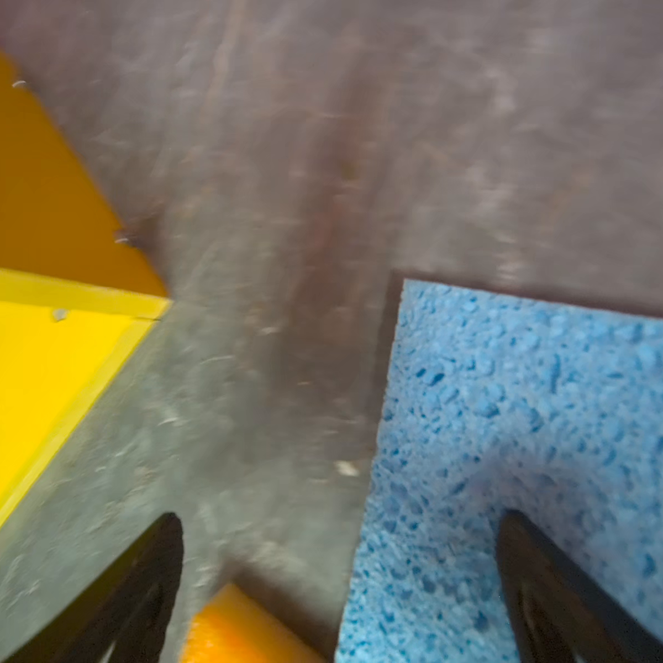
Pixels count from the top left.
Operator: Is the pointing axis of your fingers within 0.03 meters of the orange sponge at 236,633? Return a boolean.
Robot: false
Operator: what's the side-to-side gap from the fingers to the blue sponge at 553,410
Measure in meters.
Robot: 0.061 meters right
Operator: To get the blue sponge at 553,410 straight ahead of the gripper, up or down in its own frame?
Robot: up
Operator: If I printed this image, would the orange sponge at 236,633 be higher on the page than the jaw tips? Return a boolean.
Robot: false
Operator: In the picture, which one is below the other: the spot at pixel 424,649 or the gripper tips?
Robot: the spot at pixel 424,649
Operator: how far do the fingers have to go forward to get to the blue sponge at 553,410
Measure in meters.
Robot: roughly 0.018 meters
